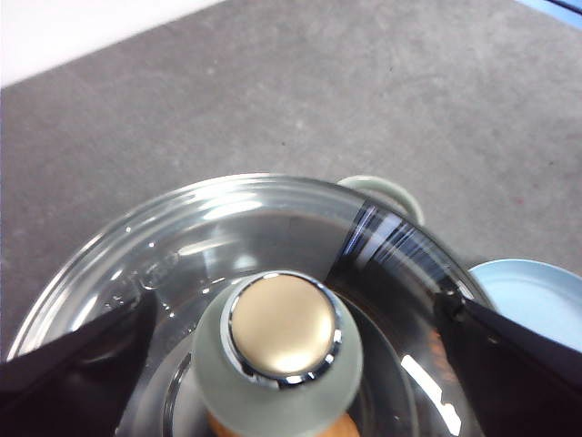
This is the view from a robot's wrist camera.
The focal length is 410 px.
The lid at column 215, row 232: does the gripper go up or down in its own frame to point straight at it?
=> down
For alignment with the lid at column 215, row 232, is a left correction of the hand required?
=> yep
